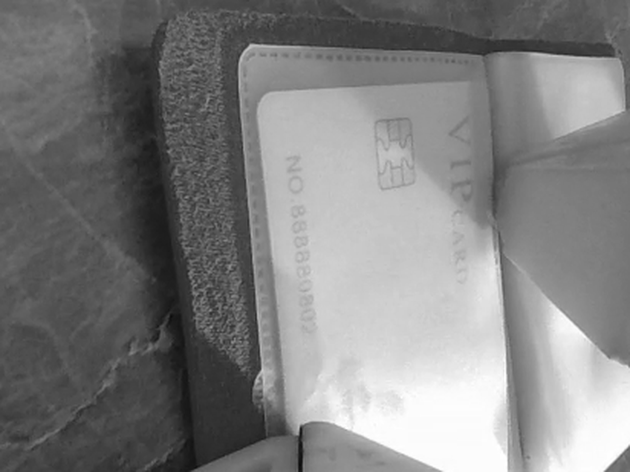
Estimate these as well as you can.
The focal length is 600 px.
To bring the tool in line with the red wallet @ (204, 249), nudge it left.
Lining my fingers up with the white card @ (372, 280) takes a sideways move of 1.0cm to the right.
